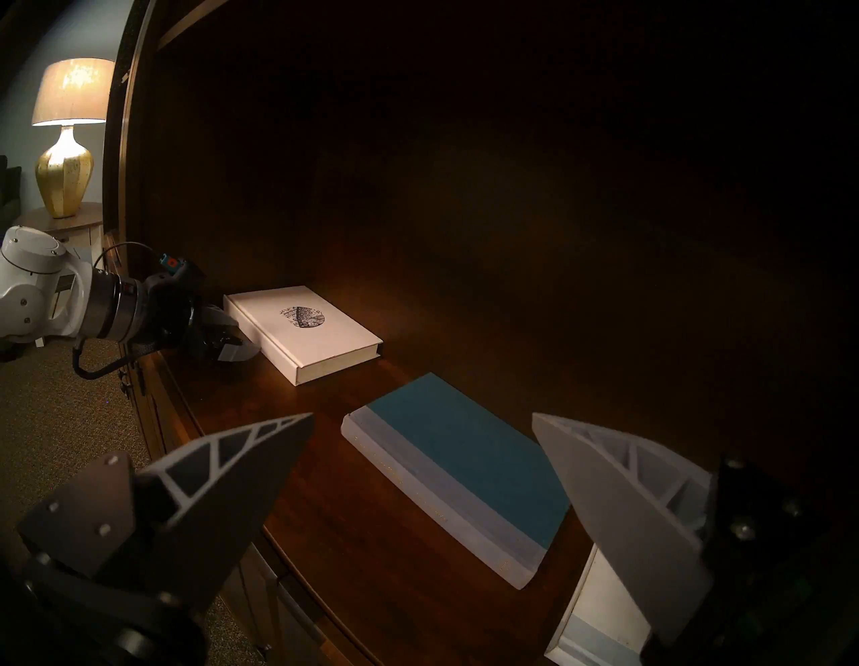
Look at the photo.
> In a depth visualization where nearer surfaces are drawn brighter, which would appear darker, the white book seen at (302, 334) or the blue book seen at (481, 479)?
the white book
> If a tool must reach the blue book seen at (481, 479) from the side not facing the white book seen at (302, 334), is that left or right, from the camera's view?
right
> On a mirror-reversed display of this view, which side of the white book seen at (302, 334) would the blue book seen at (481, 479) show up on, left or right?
left
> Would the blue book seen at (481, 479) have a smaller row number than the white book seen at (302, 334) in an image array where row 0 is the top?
no
